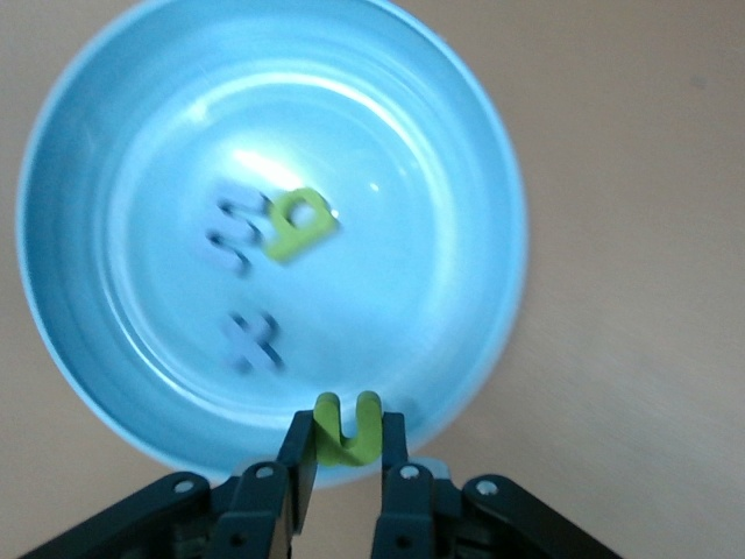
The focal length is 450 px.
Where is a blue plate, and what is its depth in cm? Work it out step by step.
Position in the image: (80, 348)
Edges: (18, 241), (527, 241)
Size in the image = 527 - 18 = 509 px
True size ~ 19.9 cm
Depth = focal length * true size / size in the image = 450 * 19.9 / 509 = 17.6 cm
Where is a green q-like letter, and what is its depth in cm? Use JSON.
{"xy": [299, 224], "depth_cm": 19.3}
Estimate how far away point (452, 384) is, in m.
0.18
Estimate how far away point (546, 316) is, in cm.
19.7
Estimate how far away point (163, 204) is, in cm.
19.8
